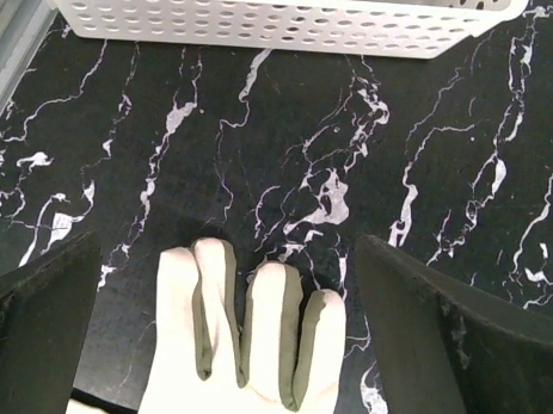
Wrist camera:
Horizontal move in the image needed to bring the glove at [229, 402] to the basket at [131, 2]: left.
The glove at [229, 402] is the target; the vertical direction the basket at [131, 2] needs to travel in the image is down.
